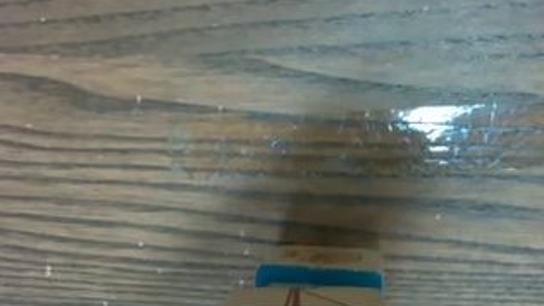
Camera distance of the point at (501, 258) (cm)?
14.7cm
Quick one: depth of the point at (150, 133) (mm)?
165mm
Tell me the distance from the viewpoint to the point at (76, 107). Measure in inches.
6.7in
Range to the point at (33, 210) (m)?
0.171m
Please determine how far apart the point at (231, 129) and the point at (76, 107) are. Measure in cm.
4.6cm
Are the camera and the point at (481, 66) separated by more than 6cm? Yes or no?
yes
